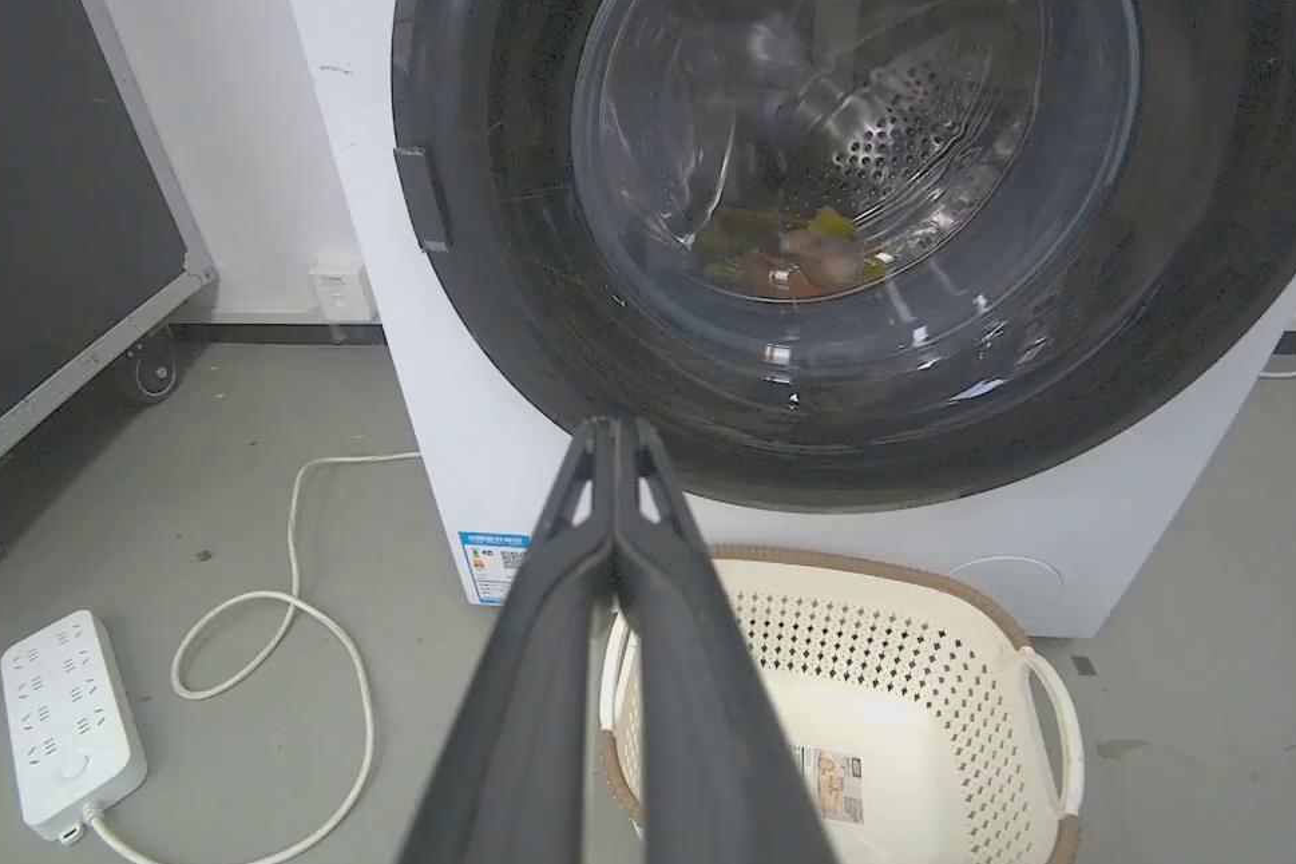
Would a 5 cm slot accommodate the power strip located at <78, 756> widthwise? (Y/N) N
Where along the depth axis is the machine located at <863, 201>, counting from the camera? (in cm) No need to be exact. roughly 43 cm
